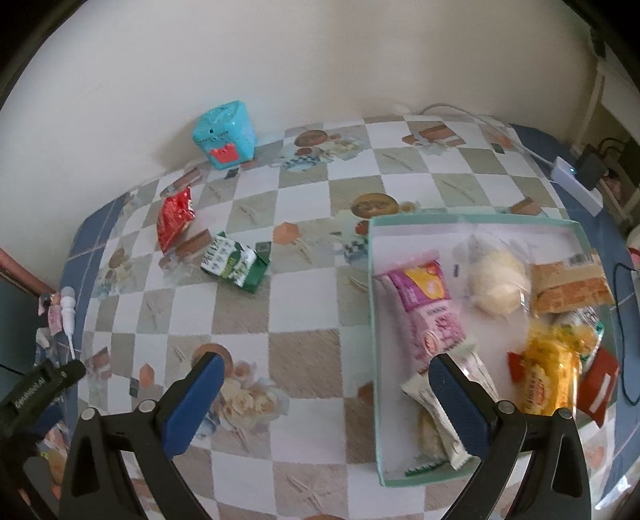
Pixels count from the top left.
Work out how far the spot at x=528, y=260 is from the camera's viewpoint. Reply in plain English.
Estimated at 201 mm.
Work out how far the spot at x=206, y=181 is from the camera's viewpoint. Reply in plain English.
Estimated at 343 mm.
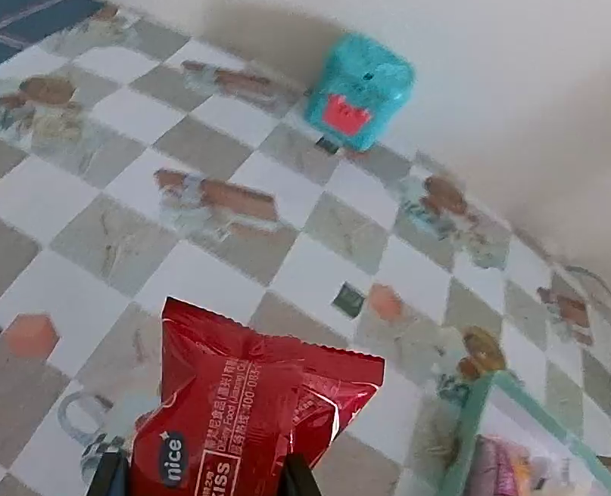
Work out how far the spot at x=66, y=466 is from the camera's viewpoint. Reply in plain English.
Estimated at 186 mm.
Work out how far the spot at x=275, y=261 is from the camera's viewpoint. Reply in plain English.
Estimated at 321 mm.
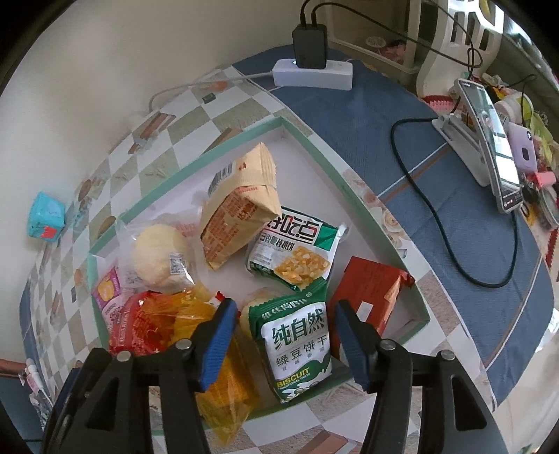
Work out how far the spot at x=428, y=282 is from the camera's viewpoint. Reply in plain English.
Estimated at 152 mm.
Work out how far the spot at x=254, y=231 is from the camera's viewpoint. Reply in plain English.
Estimated at 136 mm.
